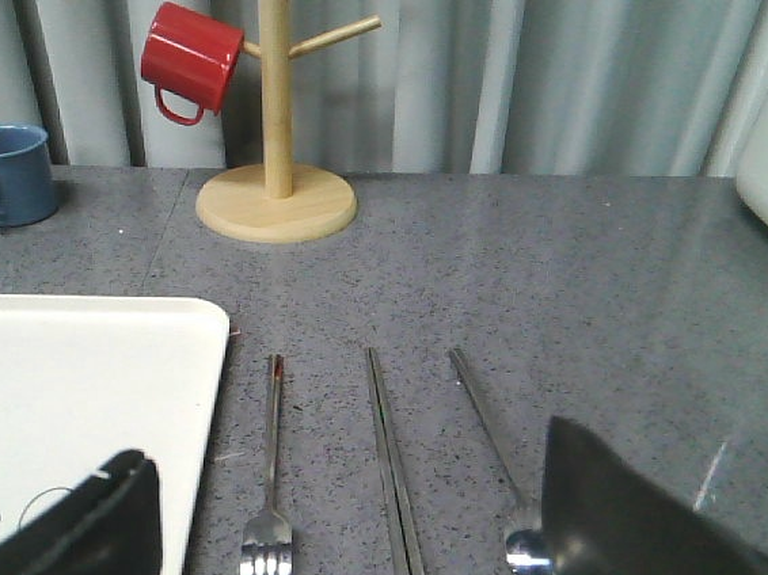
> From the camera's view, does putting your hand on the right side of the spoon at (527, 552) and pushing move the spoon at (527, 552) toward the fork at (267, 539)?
yes
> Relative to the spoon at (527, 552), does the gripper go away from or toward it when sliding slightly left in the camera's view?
away from
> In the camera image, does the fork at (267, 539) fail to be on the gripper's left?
no
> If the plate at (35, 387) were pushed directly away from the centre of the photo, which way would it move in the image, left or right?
left
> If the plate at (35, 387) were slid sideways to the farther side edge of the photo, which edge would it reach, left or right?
right
